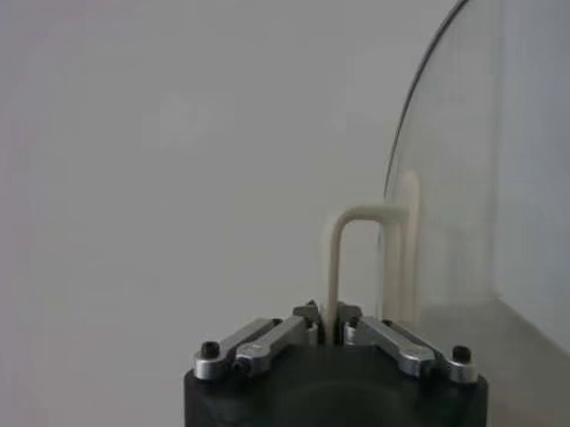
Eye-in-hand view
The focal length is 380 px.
The point at <117, 229> has a depth from the camera of 0.652m.
Of the two, the point at <332, 37> and the point at <158, 349>, the one nearest the camera is the point at <332, 37>.
Seen from the camera, the point at <323, 138> lies at a depth of 0.581m.
From the viewpoint of this photo, the point at <178, 24> is 0.589m away.
In camera coordinates, the point at <295, 276> has a depth of 0.616m.
